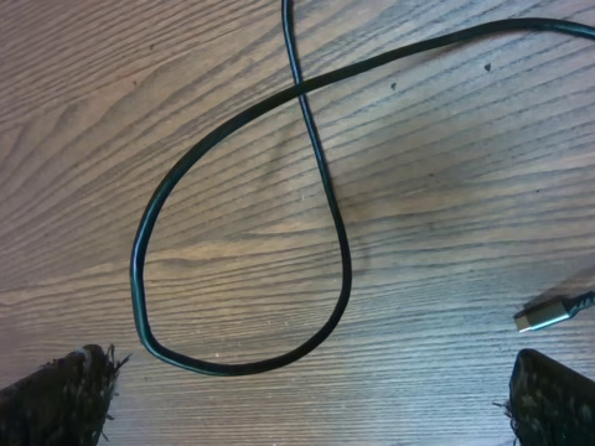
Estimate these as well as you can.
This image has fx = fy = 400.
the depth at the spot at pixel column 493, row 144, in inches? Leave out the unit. 8.2
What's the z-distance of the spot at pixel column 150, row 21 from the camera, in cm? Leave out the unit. 26.0
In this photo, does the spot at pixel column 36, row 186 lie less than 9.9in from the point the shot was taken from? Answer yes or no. no
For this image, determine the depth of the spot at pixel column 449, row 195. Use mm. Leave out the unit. 223
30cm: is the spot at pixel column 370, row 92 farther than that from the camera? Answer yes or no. no
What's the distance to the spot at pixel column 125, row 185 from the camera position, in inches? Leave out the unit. 11.6
